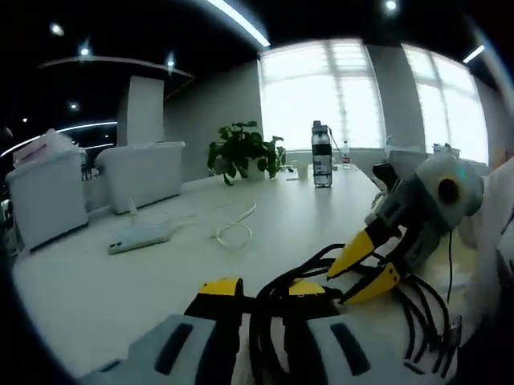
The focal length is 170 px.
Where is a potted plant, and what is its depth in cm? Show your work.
Position in the image: (239, 148)
Edges: (208, 158), (275, 147)
Apparent size = √((275 − 208)² + (158 − 147)²) = 68 px
True size ≈ 34.8 cm
Distance = focal length × true size ÷ apparent size = 170 × 34.8 ÷ 68 = 87.0 cm
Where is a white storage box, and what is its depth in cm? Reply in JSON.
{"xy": [143, 172], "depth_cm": 53.2}
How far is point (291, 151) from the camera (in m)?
2.35
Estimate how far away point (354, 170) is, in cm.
102.9
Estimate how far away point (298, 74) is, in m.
2.02
